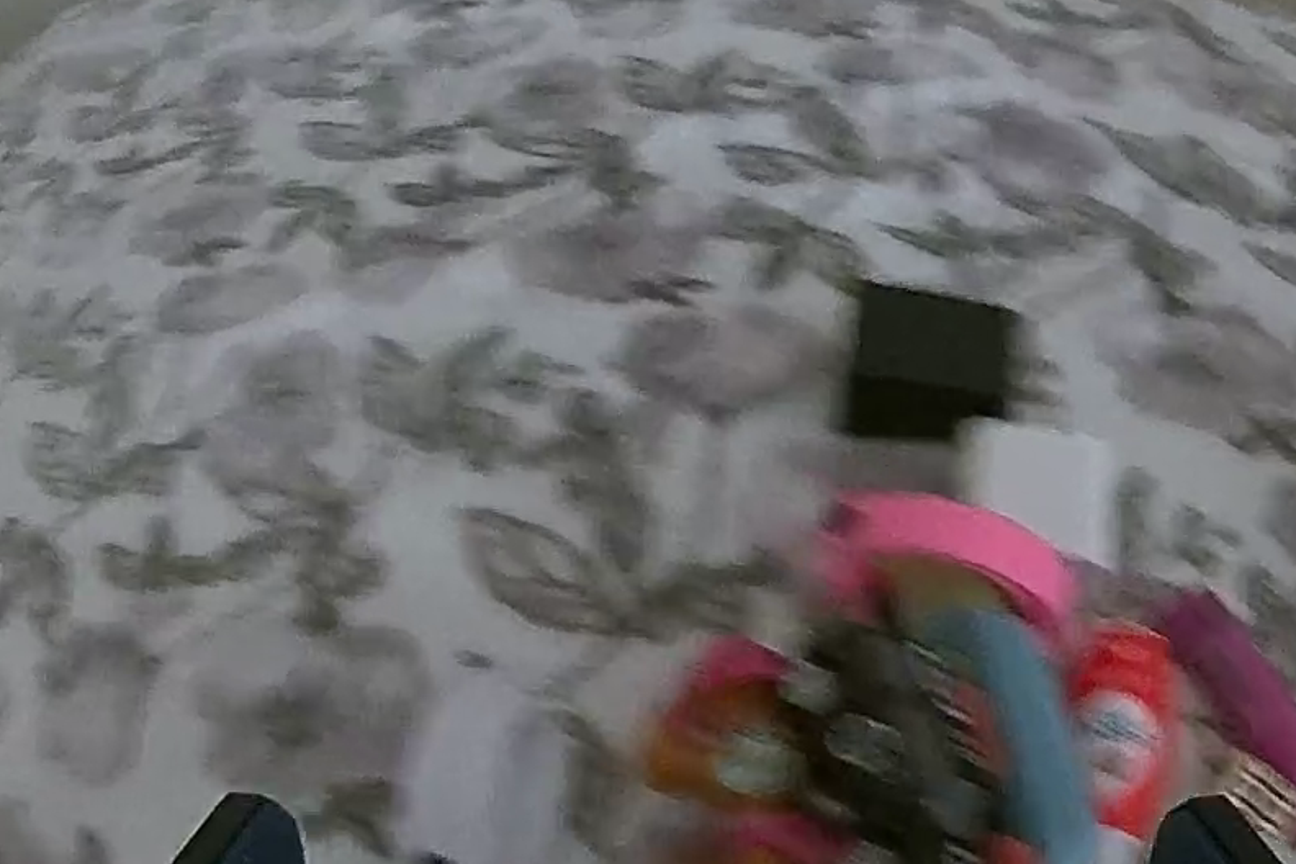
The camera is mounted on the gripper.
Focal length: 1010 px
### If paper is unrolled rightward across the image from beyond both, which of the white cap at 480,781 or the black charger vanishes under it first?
The white cap

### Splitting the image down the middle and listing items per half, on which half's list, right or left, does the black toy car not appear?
Left

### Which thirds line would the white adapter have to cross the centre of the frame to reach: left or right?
Left

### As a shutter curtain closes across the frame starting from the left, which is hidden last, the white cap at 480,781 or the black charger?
The black charger

